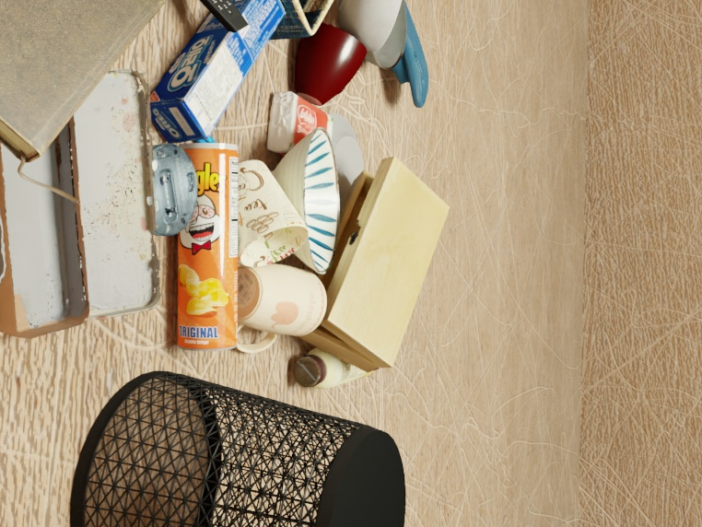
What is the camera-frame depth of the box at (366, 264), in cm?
110.3
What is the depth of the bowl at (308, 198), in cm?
102.5
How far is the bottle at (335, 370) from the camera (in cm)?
114.4
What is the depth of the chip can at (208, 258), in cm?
88.3
